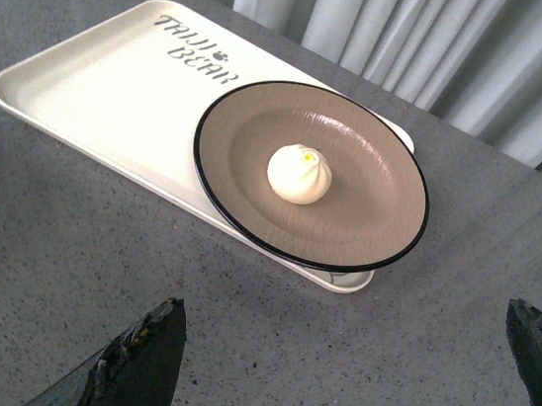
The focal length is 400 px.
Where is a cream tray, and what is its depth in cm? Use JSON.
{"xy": [100, 84], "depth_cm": 39.8}
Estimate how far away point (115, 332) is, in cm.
26.6
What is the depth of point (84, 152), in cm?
33.6
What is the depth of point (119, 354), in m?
0.075
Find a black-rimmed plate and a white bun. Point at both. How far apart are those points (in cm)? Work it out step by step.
Black-rimmed plate: pixel (366, 218), depth: about 36.4 cm
White bun: pixel (299, 174), depth: about 33.4 cm
Gap in the image plane: about 7.2 cm
Depth gap = 36.4 - 33.4 = 3.0 cm
Straight-line distance = sqrt(gap in the image plane^2 + depth gap^2) = sqrt(7.2^2 + 3.0^2) = 7.8 cm
